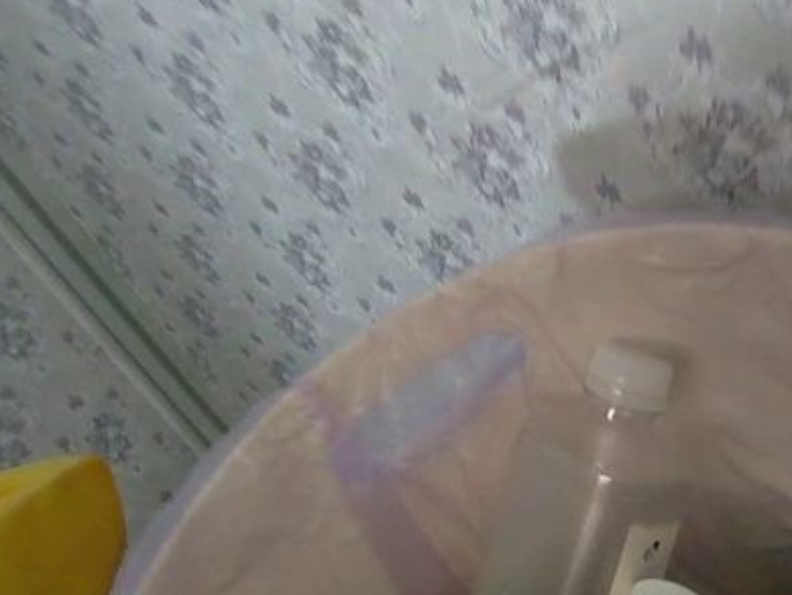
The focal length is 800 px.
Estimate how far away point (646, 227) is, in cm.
29.0
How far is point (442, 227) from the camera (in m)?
0.430
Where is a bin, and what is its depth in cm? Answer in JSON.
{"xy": [320, 545], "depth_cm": 29.6}
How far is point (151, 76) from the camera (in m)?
0.460
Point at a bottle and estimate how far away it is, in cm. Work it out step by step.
Location: (595, 498)
Opposite edges: (501, 499), (669, 555)
Size in pixels = sqrt((669 - 501)^2 + (555 - 499)^2) = 177 px
Physical size: about 6.6 cm
Depth = focal length * physical size / size in pixels = 800 * 6.6 / 177 = 29.8 cm
